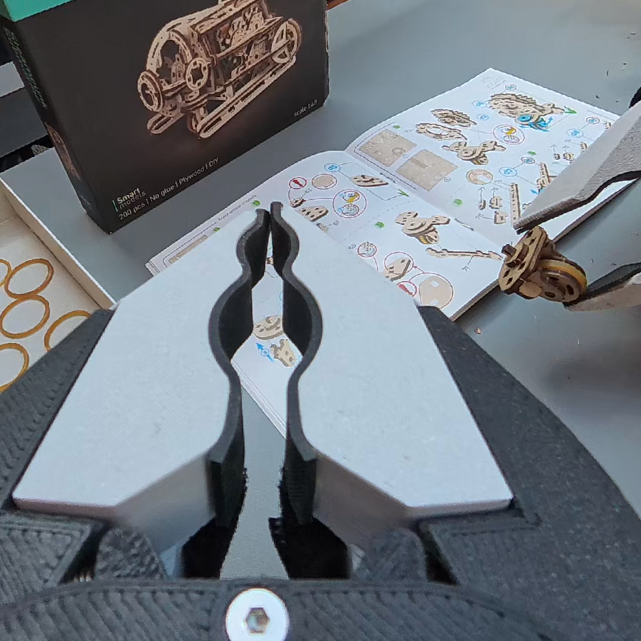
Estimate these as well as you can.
Operator: Work out how far the spot at pixel column 265, row 150 is from the camera's viewpoint. [mm] Return JSON.
Robot: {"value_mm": 352}
Operator: What's the distance from my viewpoint to the spot at pixel column 30, row 518? [mm] Return JSON.
Robot: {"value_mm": 64}
Operator: Along the viewing direction, how far away is the spot at pixel column 392, row 238? [mm] Return JSON.
Robot: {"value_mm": 281}
Operator: Where along the depth axis is the spot at pixel column 231, row 282, counting from the camera? [mm] Return JSON.
Robot: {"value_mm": 102}
Operator: Out of the spot at pixel column 210, row 458 and the spot at pixel column 228, row 530, which is closer in? Return JSON.
Robot: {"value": "spot at pixel column 210, row 458"}
Operator: Checking: how far is the spot at pixel column 493, row 117 from the spot at pixel column 30, row 518? [mm] Return JSON.
Robot: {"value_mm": 371}
Operator: At what distance from the camera does the spot at pixel column 493, row 117 appear? [mm] Return JSON.
Robot: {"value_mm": 359}
Operator: how far is the spot at pixel column 231, row 282 from the spot at pixel column 210, row 458 in real life
[mm] Return JSON.
Robot: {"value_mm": 40}
